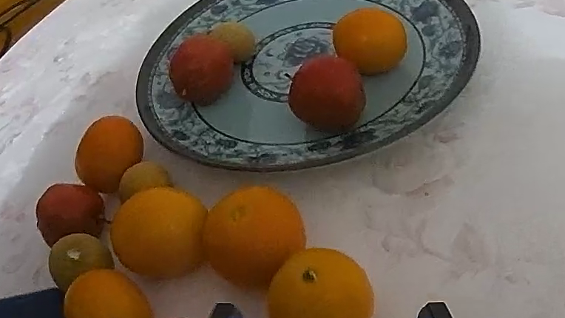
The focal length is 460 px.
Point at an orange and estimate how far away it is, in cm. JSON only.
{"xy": [321, 296], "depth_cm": 12.3}
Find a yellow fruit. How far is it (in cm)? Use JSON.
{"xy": [156, 232], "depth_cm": 15.3}
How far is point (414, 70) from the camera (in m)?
0.210
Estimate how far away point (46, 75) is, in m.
0.282
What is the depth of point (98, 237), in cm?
18.2
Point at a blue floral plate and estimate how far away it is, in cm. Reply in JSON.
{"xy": [292, 6], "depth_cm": 26.2}
